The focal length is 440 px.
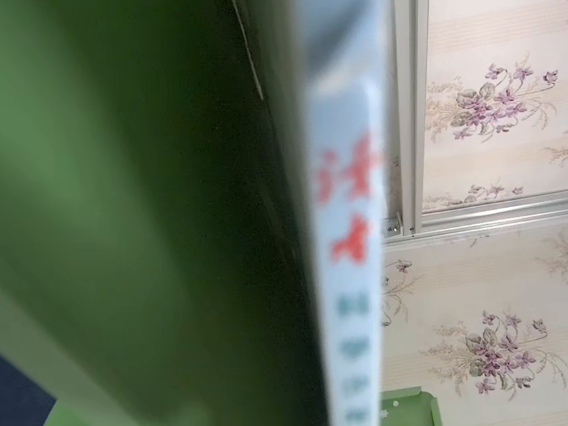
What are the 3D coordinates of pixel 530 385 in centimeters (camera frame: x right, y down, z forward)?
(36.3, 23.8, 59.3)

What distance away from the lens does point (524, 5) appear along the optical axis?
1.416 feet

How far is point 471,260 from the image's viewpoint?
69.6 centimetres

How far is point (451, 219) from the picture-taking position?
0.705 m

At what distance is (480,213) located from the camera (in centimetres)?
69.7

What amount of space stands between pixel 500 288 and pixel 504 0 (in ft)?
1.358

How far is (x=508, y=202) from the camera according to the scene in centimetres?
69.0

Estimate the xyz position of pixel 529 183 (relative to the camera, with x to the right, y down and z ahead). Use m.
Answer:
(0.396, -0.046, 0.658)

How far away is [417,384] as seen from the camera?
637 mm

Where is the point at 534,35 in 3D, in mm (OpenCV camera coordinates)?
(280, -185, 459)

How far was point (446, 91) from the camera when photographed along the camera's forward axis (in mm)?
520

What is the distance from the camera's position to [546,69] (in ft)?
1.613

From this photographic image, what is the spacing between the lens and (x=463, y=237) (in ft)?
2.347
